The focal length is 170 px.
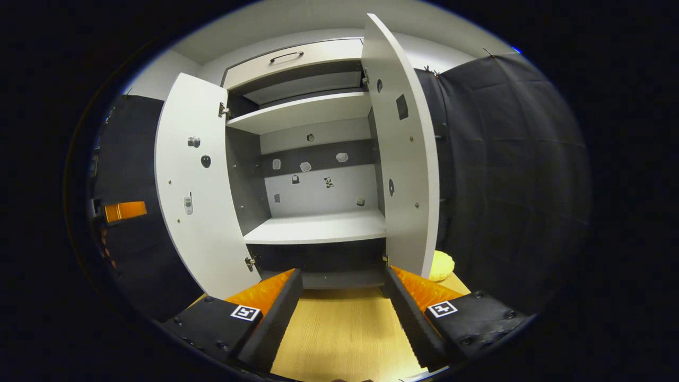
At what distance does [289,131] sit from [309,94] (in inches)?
9.09

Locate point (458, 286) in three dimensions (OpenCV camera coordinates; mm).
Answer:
(462, 406, 453)

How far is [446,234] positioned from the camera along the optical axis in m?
0.934

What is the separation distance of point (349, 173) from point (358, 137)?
180 millimetres

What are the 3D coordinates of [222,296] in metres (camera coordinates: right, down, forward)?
(-0.330, 0.318, 0.299)

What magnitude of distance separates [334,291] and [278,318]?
60.7 centimetres

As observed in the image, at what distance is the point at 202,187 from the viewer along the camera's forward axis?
0.336m

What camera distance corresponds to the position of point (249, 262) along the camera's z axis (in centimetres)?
48.3

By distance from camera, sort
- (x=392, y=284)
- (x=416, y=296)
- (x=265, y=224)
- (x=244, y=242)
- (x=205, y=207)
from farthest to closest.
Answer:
(x=265, y=224)
(x=244, y=242)
(x=205, y=207)
(x=392, y=284)
(x=416, y=296)

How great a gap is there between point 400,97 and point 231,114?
0.573 m

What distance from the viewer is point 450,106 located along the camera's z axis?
767 mm

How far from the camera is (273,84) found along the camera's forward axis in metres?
0.481

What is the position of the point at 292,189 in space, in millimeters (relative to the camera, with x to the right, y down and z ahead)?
(-210, -30, 719)

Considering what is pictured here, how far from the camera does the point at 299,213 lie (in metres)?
0.739

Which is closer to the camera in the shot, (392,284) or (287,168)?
(392,284)

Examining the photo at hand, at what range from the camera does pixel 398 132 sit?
0.241 meters

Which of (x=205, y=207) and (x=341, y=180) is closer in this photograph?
(x=205, y=207)

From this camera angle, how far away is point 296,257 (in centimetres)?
69.3

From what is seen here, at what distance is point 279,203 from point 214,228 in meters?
0.384

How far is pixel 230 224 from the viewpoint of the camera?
44.0cm

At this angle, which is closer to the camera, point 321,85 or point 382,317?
point 382,317

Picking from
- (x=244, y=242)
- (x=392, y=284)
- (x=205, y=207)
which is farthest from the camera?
(x=244, y=242)

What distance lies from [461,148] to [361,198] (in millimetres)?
713
